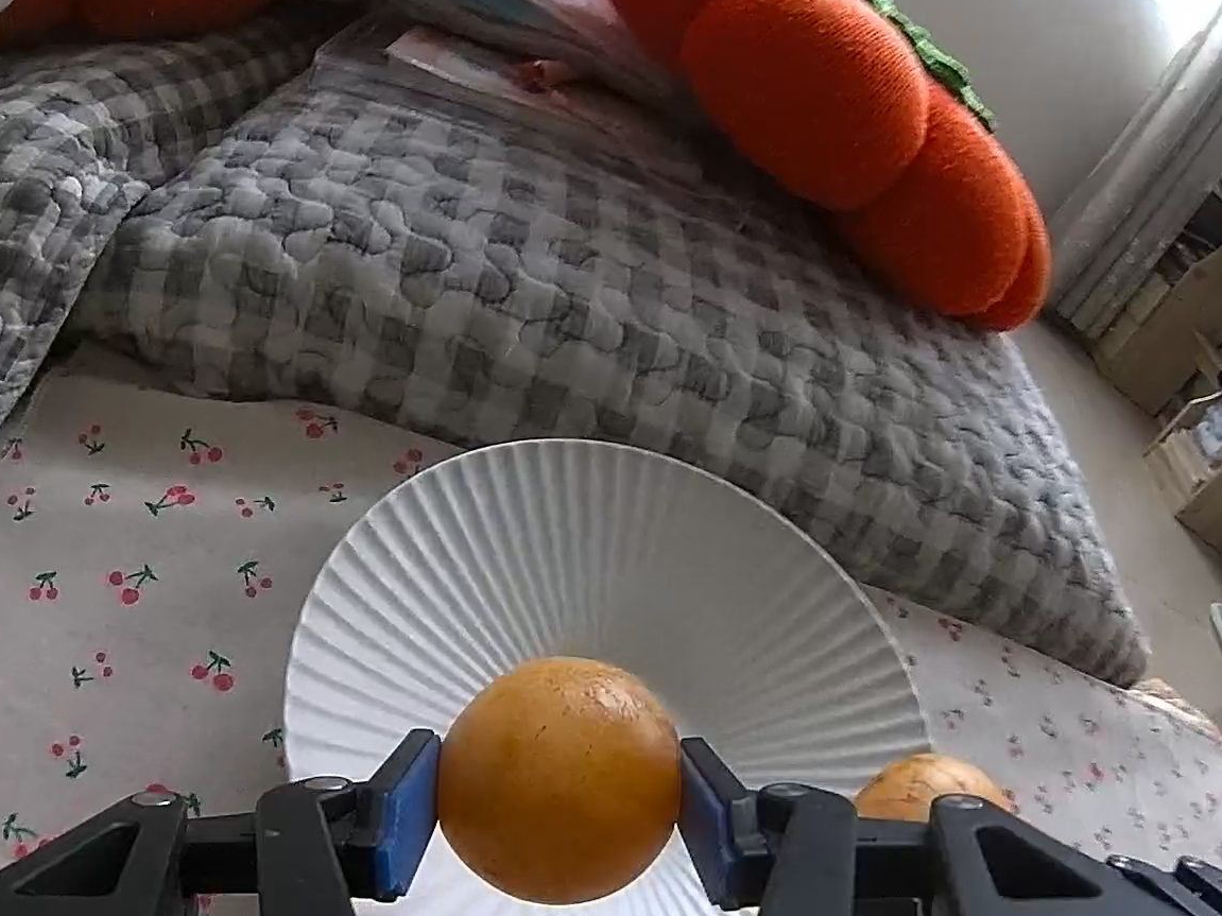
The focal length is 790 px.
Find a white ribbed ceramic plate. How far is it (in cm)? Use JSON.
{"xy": [512, 554], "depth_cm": 25.7}
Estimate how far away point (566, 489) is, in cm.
27.0
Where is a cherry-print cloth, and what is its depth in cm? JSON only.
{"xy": [81, 631], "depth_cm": 21.8}
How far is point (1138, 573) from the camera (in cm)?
127.2
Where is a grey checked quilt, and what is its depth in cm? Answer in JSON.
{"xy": [423, 261], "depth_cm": 28.0}
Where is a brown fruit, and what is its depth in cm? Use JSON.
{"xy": [558, 764], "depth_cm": 13.0}
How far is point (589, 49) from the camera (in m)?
0.401
